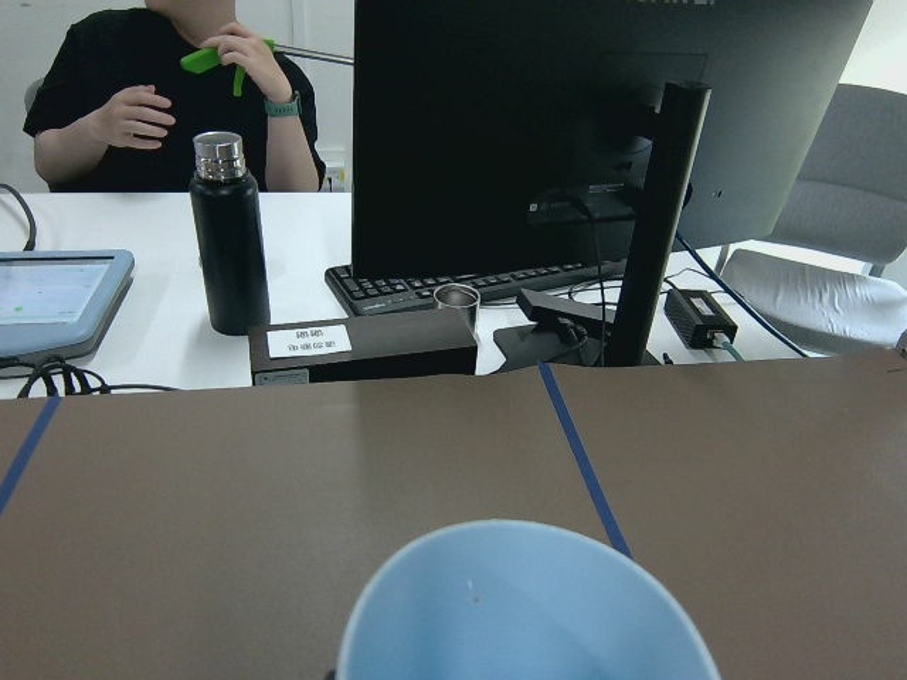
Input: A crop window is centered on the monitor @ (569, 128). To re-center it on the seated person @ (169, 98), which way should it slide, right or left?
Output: left
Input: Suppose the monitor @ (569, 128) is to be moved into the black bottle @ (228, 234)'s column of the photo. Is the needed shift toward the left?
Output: yes
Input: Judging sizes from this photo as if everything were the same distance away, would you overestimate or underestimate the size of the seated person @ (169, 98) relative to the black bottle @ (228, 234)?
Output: underestimate
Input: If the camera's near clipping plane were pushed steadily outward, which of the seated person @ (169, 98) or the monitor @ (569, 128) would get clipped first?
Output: the monitor
